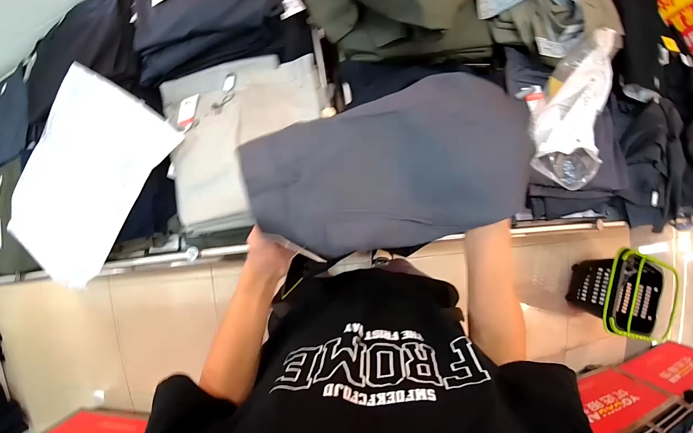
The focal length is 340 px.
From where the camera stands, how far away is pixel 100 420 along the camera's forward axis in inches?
42.40

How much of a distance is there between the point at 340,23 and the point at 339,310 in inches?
20.85

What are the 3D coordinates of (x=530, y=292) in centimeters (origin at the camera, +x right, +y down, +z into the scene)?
(91.6, 34.1, 146.5)

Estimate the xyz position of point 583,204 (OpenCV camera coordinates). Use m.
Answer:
(0.582, -0.048, 0.678)

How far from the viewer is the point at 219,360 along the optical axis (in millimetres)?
372

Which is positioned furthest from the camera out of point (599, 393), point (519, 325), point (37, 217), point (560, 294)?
point (560, 294)

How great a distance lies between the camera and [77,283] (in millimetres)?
523

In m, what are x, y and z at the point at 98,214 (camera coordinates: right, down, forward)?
(-0.477, -0.018, 0.531)

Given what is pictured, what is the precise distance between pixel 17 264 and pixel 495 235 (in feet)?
3.29

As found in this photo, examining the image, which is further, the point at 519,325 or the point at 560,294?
the point at 560,294

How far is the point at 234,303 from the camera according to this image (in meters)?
0.38

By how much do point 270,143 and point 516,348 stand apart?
0.37m

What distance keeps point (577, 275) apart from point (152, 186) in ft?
5.62

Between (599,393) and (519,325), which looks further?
(599,393)

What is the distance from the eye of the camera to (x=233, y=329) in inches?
14.99

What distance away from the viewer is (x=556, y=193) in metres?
0.65

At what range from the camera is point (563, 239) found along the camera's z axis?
140.6cm

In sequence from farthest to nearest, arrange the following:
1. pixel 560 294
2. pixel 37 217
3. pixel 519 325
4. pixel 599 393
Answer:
pixel 560 294 → pixel 599 393 → pixel 37 217 → pixel 519 325

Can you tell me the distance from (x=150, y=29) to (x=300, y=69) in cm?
32.9

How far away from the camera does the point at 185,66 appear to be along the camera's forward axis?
0.61m

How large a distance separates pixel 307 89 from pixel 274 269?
38.6 cm

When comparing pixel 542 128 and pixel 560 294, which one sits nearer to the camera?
pixel 542 128

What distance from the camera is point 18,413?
42.11 inches
